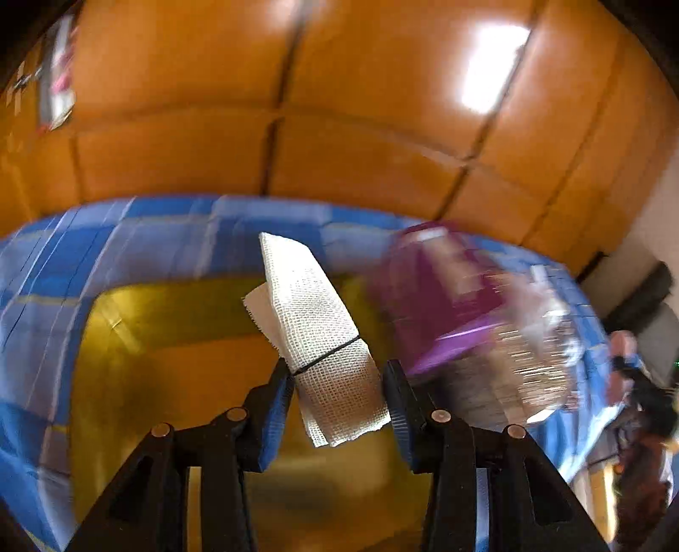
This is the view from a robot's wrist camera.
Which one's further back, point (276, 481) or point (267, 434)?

point (276, 481)

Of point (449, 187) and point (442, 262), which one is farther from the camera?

point (449, 187)

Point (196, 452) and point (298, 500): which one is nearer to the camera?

point (196, 452)

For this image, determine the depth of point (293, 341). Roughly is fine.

roughly 11 centimetres

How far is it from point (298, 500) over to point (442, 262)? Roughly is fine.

roughly 23 centimetres

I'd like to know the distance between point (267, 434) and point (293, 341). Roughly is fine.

roughly 5 centimetres

